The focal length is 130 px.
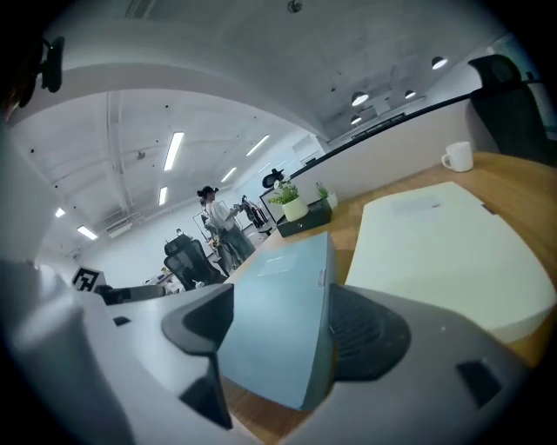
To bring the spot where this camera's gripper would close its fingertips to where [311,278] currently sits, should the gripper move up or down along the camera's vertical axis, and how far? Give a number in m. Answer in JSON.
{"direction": "down", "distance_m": 0.042}

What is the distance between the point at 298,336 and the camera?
4.54 inches

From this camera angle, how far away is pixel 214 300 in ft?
0.22

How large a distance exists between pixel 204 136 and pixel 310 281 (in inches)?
182.29

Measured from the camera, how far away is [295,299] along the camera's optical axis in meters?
0.17

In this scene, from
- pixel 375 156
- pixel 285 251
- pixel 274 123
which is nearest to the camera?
pixel 285 251

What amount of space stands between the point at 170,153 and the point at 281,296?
3204 mm

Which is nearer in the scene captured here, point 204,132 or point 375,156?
point 375,156

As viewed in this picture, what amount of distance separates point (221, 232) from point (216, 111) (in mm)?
3243

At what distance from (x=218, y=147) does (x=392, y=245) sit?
539.9 centimetres

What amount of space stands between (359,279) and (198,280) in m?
1.72

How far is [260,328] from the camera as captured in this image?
0.15 meters

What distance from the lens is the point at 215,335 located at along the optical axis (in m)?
0.06

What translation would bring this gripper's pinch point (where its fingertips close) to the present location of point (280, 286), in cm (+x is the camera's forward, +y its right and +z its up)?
(11.5, 1.2, -6.7)

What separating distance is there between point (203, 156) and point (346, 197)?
5.13 metres

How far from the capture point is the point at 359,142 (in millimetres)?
486

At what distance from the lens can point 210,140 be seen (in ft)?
11.80

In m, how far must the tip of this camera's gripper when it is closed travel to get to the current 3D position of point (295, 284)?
0.12

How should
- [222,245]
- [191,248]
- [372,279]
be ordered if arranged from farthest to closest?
1. [222,245]
2. [191,248]
3. [372,279]

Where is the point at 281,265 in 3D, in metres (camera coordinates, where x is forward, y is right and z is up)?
(0.292, 0.008, -0.105)

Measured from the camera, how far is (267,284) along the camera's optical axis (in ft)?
0.81

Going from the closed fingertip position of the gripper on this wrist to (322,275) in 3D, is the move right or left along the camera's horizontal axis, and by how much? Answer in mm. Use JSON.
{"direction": "right", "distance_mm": 77}

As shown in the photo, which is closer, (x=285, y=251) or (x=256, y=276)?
(x=256, y=276)

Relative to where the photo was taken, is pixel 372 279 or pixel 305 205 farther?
pixel 305 205

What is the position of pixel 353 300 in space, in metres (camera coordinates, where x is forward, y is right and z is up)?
(0.061, 0.043, -0.045)

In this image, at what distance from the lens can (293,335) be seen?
0.391 feet

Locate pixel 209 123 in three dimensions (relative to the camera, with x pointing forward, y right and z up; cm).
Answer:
(291.9, -190.6, 268.1)
